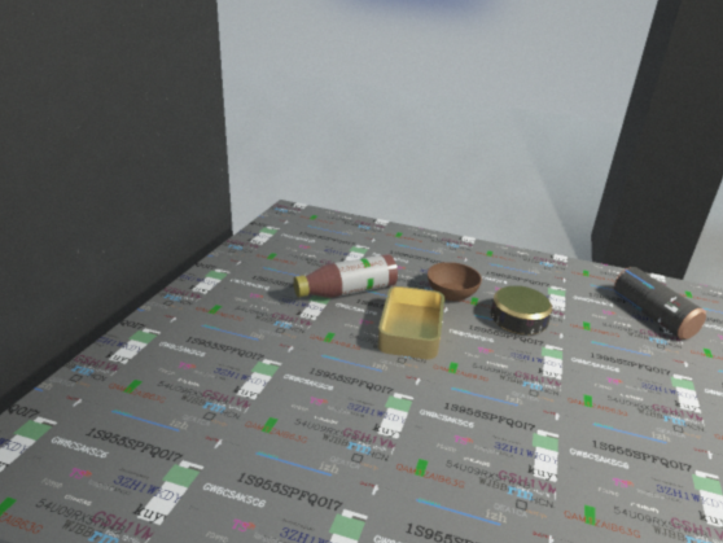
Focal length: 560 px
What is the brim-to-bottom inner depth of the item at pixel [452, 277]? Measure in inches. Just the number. 1.1
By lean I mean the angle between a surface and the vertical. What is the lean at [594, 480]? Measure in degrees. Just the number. 90
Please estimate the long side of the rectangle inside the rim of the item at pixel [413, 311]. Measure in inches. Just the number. 4.5
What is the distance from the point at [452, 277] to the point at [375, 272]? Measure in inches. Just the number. 5.4
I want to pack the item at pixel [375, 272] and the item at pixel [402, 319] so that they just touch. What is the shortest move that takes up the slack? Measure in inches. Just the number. 1.1
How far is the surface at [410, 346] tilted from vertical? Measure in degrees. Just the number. 0
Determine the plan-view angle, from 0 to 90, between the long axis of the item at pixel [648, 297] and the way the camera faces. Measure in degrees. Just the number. 25
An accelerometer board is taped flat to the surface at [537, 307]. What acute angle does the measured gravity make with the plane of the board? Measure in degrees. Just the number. 89
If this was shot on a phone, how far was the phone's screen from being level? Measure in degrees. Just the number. 60
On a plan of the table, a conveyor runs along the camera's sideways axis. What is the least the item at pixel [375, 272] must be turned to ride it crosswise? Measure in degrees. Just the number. 64
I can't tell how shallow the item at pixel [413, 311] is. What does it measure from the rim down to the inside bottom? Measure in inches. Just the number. 1.0
